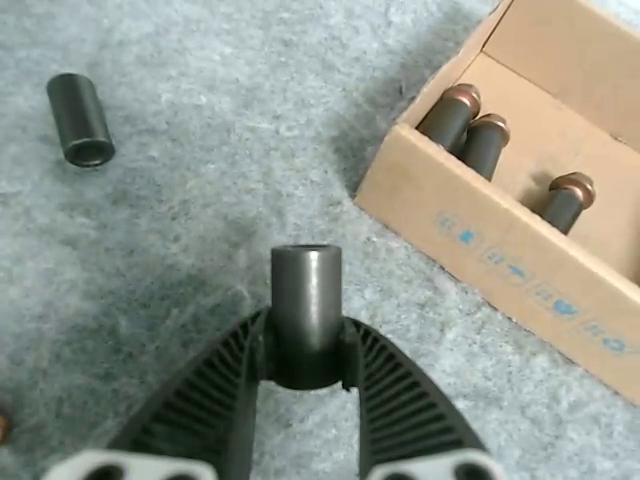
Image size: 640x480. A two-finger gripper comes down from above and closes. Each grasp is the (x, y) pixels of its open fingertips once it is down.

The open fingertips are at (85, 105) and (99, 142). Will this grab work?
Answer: No

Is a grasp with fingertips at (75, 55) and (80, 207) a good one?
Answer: Yes

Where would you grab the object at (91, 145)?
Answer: [[24, 134], [135, 117]]

